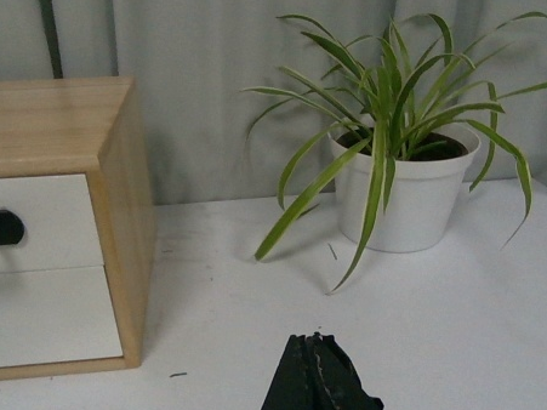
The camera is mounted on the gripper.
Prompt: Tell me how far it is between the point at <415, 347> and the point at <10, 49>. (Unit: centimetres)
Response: 56.4 centimetres

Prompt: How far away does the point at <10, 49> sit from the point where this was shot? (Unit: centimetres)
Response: 56.6 centimetres

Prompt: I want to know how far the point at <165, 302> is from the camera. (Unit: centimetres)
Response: 52.4 centimetres

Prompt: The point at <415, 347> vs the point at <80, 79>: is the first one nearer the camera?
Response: yes

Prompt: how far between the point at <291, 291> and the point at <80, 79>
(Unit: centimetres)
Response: 34.6 centimetres

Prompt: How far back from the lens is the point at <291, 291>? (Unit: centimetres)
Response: 54.6 centimetres

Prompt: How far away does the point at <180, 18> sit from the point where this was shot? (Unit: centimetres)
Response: 59.5 centimetres

